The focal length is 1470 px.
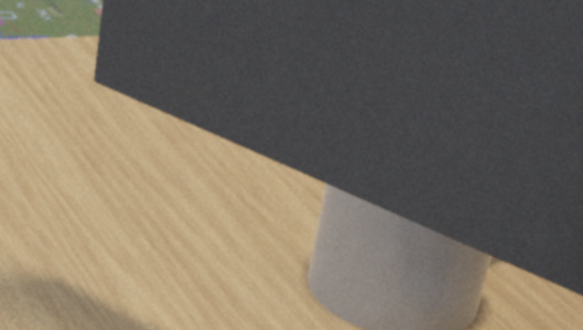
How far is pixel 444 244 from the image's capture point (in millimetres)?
621

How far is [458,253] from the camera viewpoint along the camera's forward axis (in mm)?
626

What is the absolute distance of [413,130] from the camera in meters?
0.515

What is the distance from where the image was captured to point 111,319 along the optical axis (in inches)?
24.17

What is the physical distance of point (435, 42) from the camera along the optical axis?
19.70 inches

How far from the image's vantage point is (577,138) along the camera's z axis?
48.2 centimetres

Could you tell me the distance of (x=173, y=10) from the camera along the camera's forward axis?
55.8 cm

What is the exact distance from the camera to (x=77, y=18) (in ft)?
8.463

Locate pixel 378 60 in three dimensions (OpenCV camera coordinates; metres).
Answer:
(0.031, -0.037, 0.515)

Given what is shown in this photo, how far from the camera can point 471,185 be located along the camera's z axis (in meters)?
0.509
